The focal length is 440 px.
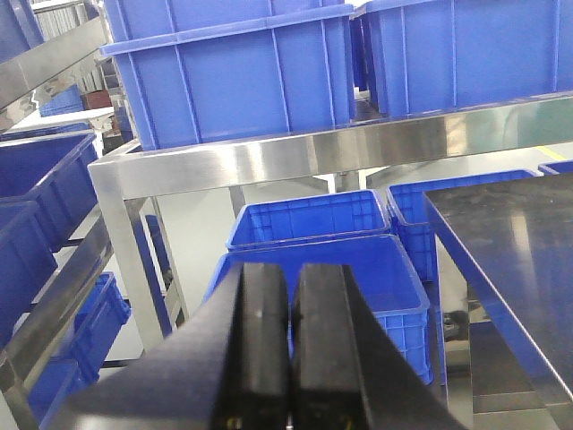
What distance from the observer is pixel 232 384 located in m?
0.076

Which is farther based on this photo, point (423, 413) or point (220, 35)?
point (220, 35)

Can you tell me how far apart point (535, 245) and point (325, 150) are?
0.268 meters

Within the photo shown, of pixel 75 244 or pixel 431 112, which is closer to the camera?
pixel 431 112

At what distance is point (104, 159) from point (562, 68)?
0.654 meters

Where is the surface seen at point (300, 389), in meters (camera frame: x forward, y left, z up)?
(0.076, -0.004, -0.033)

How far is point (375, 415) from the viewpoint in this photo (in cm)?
6.5

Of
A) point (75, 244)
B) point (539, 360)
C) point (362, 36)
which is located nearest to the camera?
point (539, 360)

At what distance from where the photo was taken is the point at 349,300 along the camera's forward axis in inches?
3.86

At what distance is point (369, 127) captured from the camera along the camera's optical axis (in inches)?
22.77

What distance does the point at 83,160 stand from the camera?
1163mm

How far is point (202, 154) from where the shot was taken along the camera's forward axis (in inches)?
23.69

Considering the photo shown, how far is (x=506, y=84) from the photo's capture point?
62.2cm

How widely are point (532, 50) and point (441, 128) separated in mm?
177

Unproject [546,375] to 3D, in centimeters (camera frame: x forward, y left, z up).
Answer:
(29.3, -17.8, -12.0)

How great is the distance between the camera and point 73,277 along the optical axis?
3.101ft

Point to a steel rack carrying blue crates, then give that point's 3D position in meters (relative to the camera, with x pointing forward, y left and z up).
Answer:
(233, 77), at (0.623, 0.061, 0.164)
